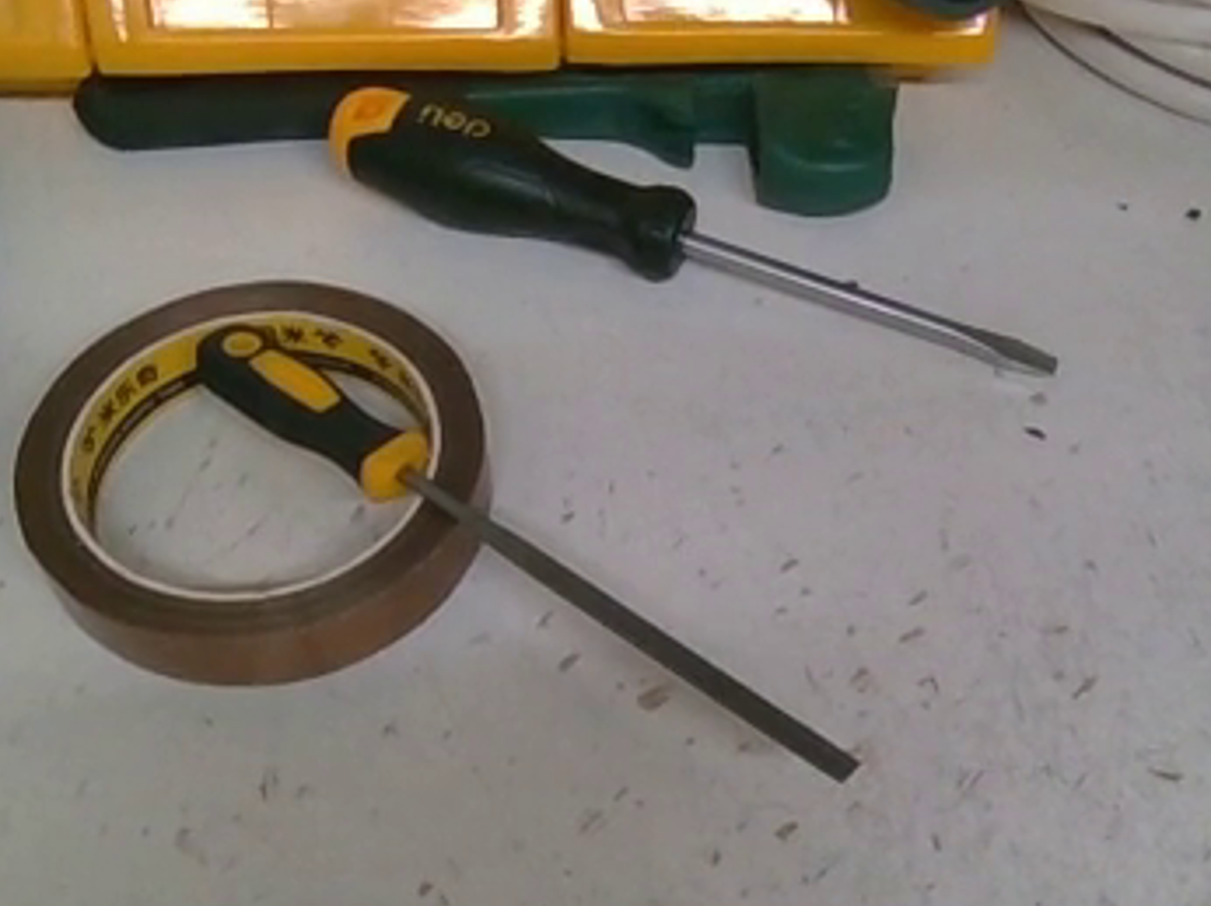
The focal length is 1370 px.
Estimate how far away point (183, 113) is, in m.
0.359
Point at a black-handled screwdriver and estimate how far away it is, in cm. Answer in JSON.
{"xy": [264, 383], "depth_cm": 30.6}
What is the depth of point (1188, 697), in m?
0.302
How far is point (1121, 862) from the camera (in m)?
0.279
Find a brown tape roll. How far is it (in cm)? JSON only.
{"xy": [295, 634], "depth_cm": 27.4}
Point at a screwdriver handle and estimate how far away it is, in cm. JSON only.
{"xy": [449, 162], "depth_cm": 34.1}
